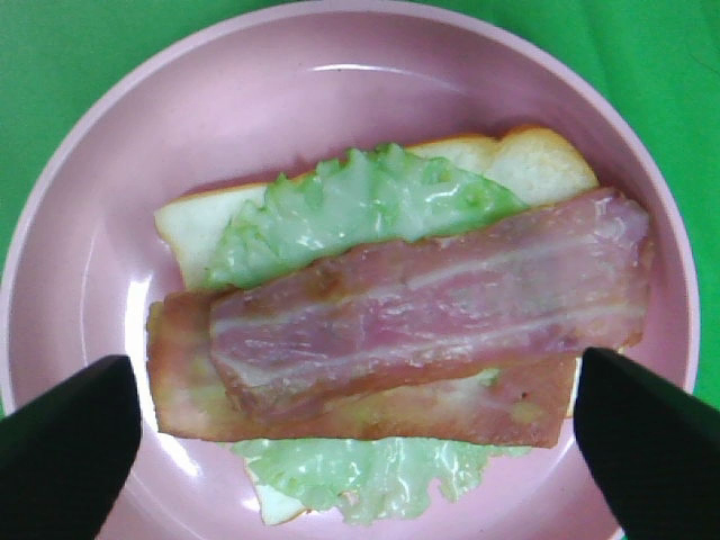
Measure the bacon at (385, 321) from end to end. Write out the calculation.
True size ~ 13.5 cm
Edges: (213, 362), (649, 259)
Apparent size = sqrt((649 - 213)**2 + (362 - 259)**2) = 448 px
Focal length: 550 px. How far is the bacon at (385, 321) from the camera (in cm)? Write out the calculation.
Depth = focal length * true size / apparent size = 550 * 13.5 / 448 = 16.6 cm
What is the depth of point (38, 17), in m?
0.172
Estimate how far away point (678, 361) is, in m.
0.178
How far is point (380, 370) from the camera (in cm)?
16.8
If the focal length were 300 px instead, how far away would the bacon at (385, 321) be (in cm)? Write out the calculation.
Depth = focal length * true size / apparent size = 300 * 13.5 / 448 = 9.0 cm
